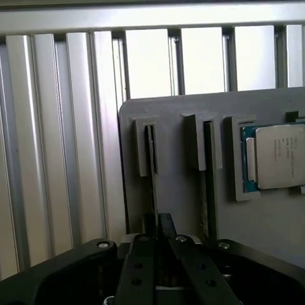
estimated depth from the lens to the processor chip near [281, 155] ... 6.7 inches
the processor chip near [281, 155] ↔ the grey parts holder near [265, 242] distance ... 2.6 inches
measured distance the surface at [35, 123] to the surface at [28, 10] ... 3.0 inches
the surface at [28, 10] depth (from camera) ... 6.5 inches
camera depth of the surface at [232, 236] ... 7.2 inches
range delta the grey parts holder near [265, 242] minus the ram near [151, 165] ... 1.5 inches
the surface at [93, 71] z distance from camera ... 6.8 inches
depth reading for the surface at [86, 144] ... 6.8 inches
